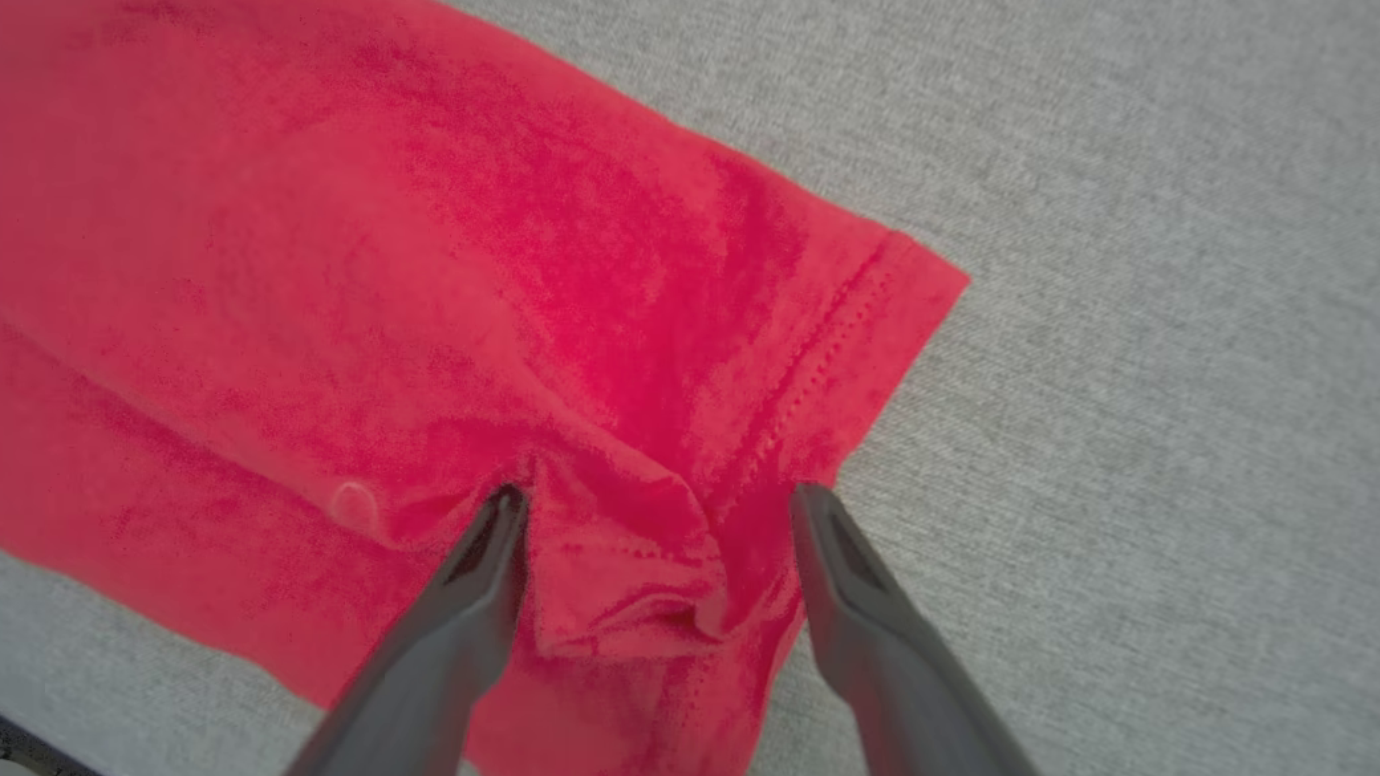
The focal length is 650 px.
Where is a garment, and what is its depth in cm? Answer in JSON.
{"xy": [283, 272], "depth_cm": 12.3}
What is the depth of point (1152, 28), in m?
0.13
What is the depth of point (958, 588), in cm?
12.2
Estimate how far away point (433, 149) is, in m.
0.13
